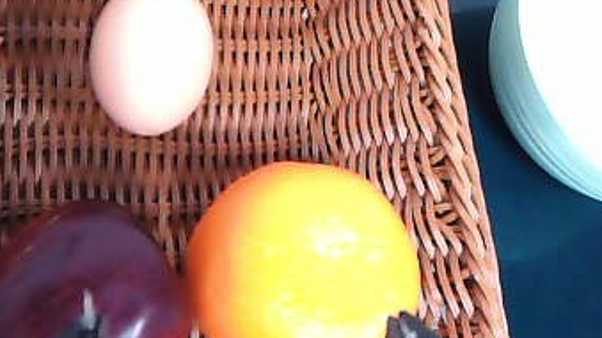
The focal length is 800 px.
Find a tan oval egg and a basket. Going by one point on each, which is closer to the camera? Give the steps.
Tan oval egg: at (153, 43), depth ≈ 27.3 cm
Basket: at (334, 66), depth ≈ 33.2 cm
Depths: 27.3 < 33.2
Closer: tan oval egg
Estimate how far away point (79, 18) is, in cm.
31.0
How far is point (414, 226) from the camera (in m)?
0.294
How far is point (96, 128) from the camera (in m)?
0.299
